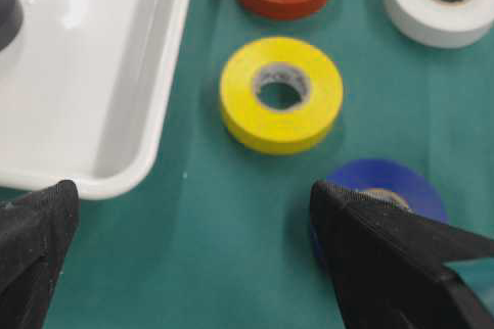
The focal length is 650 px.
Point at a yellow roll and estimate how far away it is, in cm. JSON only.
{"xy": [287, 60], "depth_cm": 40.2}
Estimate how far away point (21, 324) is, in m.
0.133
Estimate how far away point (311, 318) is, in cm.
35.3
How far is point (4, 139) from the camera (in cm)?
39.8
